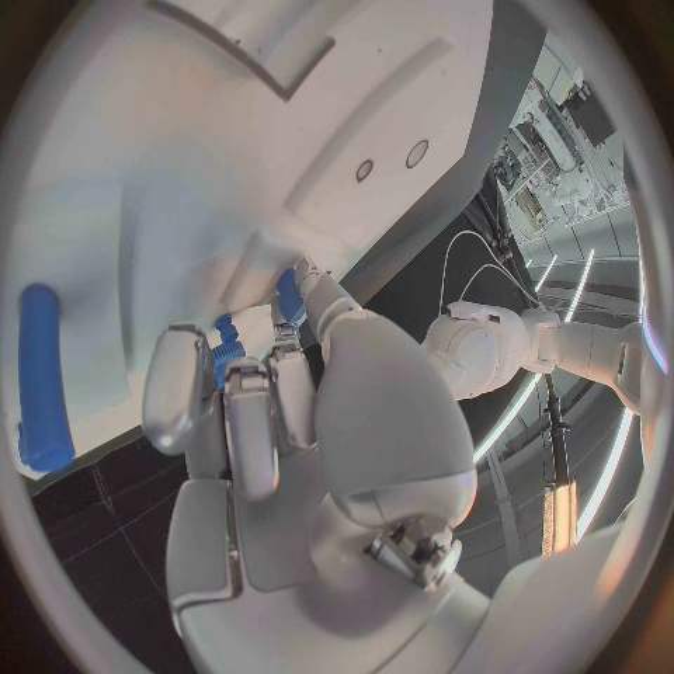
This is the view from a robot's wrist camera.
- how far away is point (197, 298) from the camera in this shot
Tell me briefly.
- Roughly 9.3 centimetres from the viewpoint.
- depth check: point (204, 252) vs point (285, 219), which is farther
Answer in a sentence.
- It would be point (285, 219).
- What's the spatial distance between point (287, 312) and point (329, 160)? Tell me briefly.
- About 8.0 centimetres.
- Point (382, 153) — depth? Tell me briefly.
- About 8.6 centimetres from the camera.
